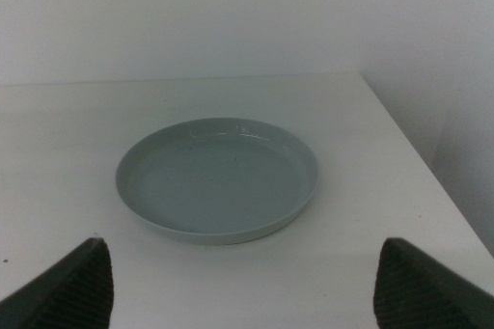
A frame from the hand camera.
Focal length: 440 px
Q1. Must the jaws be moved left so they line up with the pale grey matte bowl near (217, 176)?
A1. yes

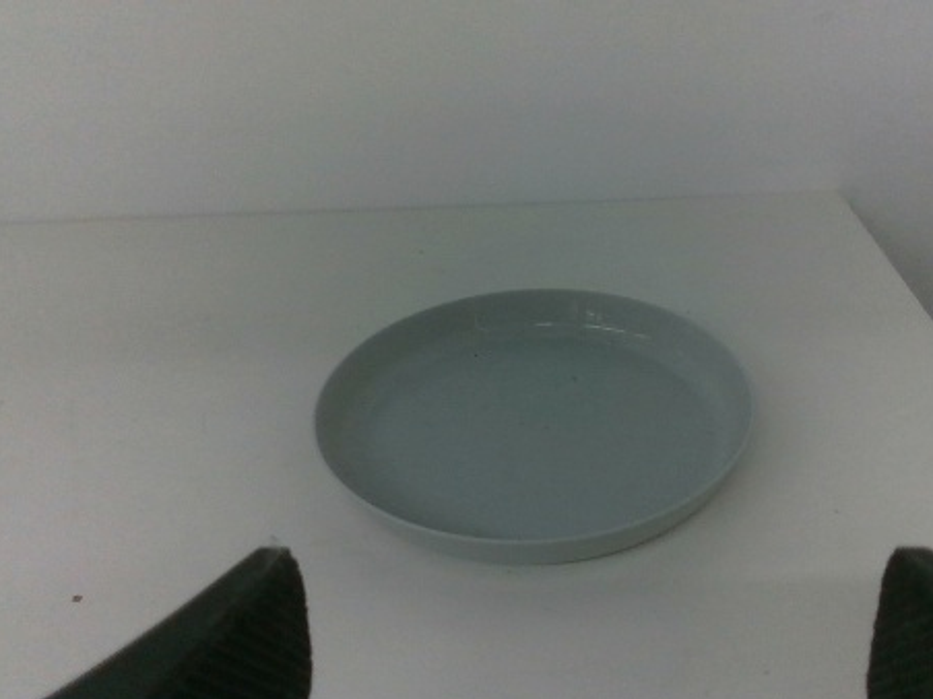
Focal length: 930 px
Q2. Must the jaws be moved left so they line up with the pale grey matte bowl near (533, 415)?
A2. yes

